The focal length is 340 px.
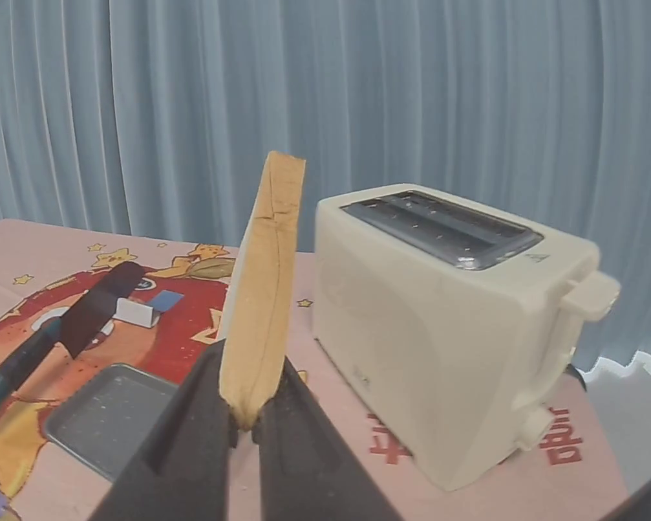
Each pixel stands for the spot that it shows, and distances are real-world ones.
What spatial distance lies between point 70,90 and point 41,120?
1.040 feet

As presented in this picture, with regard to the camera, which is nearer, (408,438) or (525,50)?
(408,438)

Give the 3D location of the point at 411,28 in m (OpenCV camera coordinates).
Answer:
(0.265, -0.606, 0.780)

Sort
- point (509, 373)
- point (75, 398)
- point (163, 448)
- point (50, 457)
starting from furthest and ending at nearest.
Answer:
point (75, 398) > point (50, 457) > point (509, 373) > point (163, 448)

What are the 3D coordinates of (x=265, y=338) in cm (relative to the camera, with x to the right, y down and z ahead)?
(-1.3, 1.8, 7.7)

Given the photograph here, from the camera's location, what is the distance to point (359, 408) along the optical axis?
0.303 meters

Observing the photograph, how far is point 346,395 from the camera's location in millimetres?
315

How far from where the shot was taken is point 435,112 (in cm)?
89.3

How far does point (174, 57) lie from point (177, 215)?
561 mm

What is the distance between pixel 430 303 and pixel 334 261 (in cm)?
10.7

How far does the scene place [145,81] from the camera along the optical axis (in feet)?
3.047

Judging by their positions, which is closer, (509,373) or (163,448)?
(163,448)

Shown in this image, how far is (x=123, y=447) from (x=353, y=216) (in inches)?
10.64

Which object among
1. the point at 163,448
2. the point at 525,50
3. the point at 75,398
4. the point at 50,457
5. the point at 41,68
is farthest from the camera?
the point at 41,68

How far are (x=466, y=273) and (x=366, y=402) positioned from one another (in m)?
0.156

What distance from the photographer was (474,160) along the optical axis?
954mm

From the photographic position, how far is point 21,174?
1.189m

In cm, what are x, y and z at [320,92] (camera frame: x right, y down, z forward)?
(-0.1, -47.5, 88.7)

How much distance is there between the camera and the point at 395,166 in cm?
98.4

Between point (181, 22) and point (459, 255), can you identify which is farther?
point (181, 22)

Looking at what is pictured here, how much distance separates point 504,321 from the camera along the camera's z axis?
17.9 cm

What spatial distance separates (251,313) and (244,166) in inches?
40.06

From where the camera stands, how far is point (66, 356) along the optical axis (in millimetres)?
310
